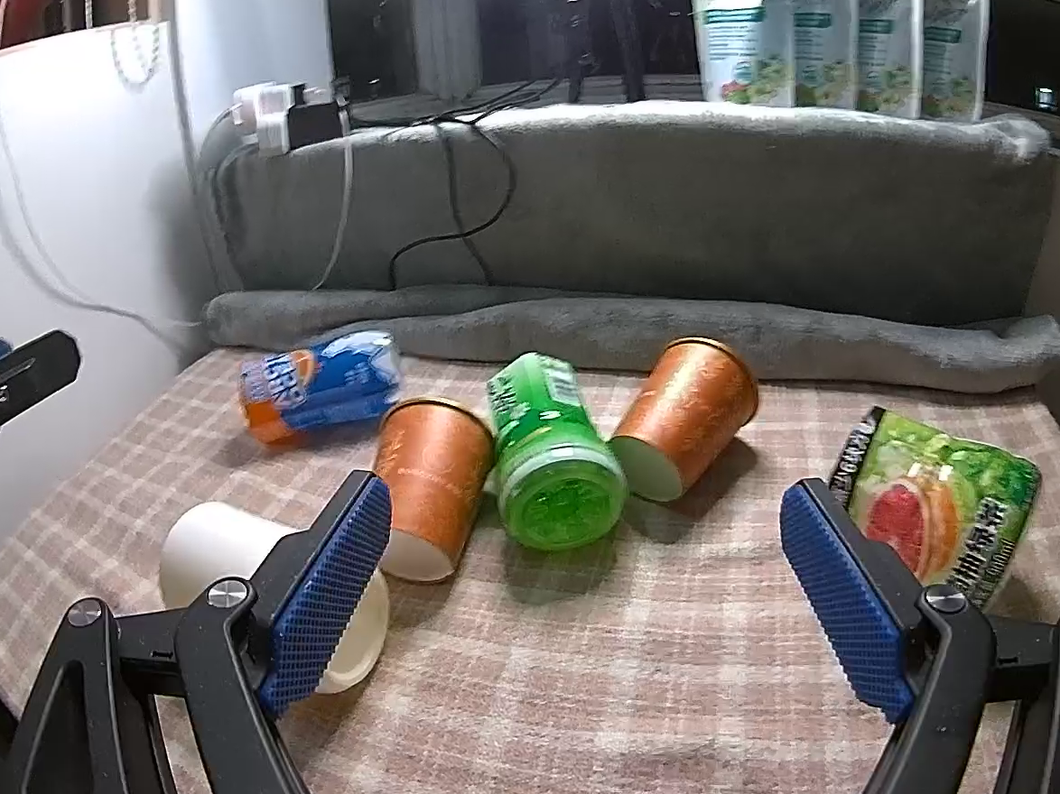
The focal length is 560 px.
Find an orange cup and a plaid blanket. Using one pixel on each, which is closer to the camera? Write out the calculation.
Orange cup: pixel (701, 391), depth: about 30.6 cm
Plaid blanket: pixel (630, 724), depth: about 18.4 cm
Depths: 18.4 < 30.6
Answer: plaid blanket
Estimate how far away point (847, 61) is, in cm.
43.5
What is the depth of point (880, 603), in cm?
7.2
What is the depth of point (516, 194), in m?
0.441
